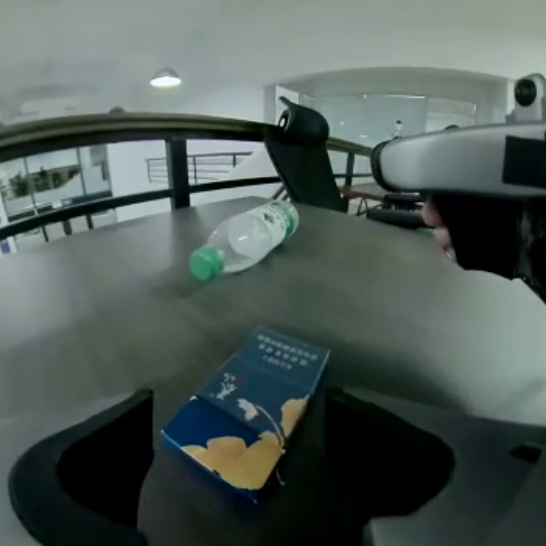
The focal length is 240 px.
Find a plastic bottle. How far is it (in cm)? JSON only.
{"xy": [245, 238], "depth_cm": 27.9}
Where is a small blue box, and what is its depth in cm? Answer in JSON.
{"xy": [237, 427], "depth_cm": 10.1}
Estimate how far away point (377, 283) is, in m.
0.266
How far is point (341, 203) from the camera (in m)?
1.073
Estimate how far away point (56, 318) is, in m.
0.206
